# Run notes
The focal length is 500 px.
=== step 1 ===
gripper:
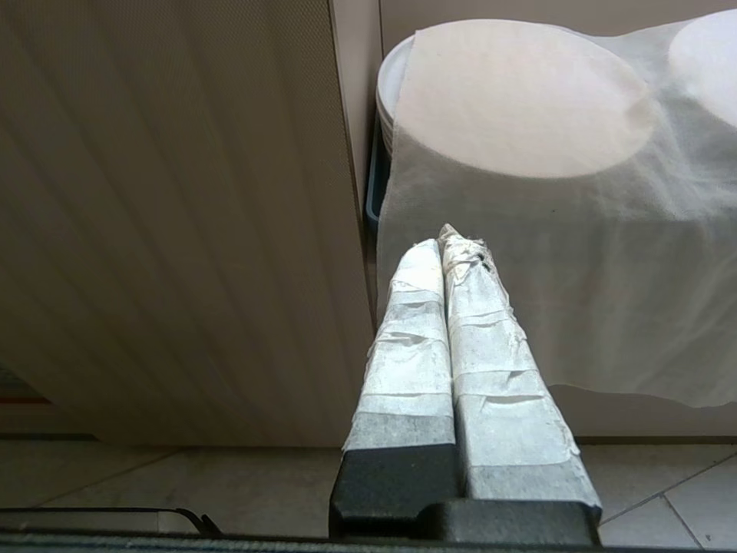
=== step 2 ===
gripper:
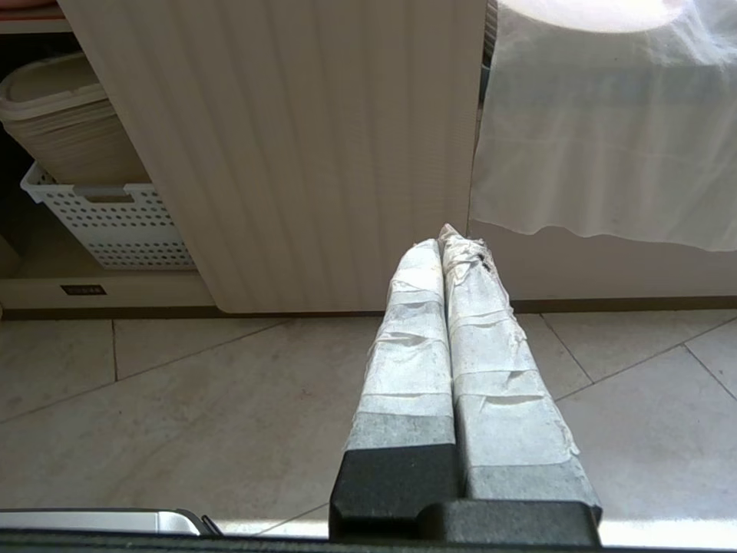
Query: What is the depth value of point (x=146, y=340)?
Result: 0.913 m
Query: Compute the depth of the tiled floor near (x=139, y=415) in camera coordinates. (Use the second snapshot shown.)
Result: 0.818 m
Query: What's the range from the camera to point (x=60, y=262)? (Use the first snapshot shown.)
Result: 0.423 m
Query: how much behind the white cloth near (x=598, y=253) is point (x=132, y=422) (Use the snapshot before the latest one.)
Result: 0.288 m
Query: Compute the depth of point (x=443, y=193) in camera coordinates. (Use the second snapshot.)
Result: 0.644 m
